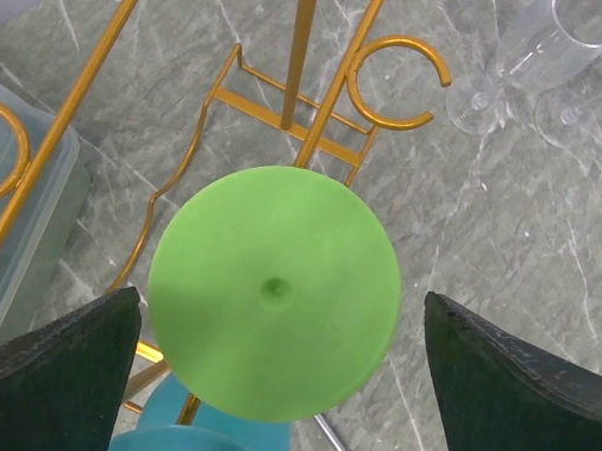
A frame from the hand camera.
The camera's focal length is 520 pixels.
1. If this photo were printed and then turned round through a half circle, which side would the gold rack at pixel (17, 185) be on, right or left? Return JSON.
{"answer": "right"}
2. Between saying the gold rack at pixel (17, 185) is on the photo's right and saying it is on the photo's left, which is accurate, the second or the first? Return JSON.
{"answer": "the second"}
